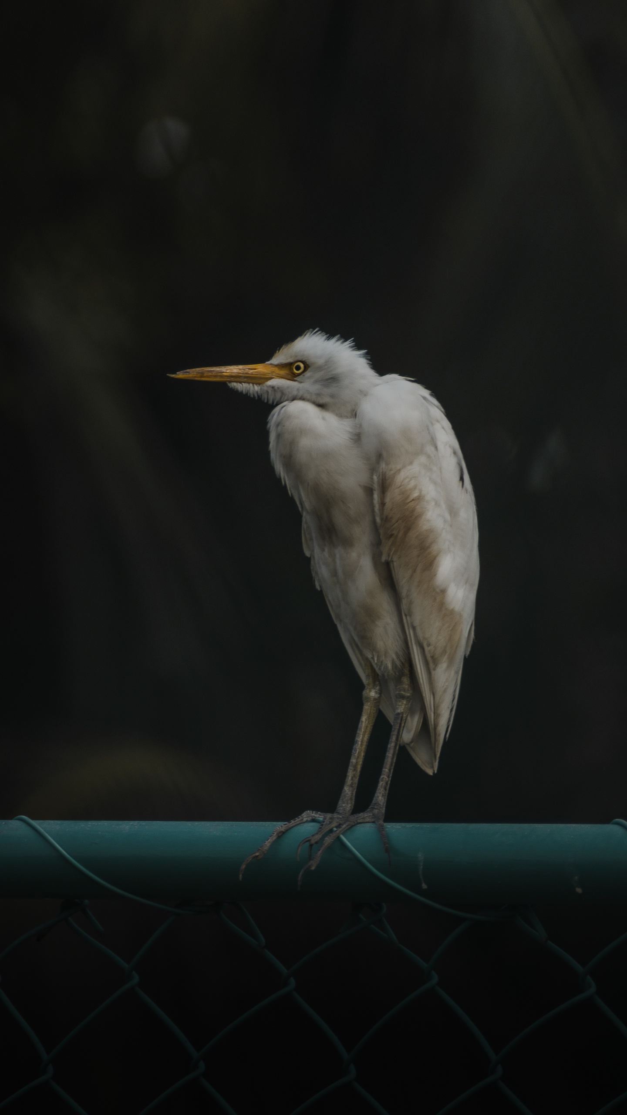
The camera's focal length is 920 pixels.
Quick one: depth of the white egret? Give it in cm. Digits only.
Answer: 57
